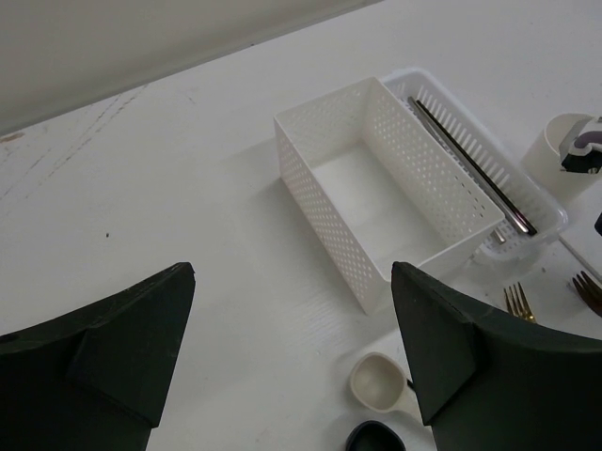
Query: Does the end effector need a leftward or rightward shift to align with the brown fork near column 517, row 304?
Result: Right, I think.
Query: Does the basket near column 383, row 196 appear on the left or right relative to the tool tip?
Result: right
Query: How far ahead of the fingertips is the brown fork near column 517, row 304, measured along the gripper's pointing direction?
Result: About 8.9 centimeters along the axis.
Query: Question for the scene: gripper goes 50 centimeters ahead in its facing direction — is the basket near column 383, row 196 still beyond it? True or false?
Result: false
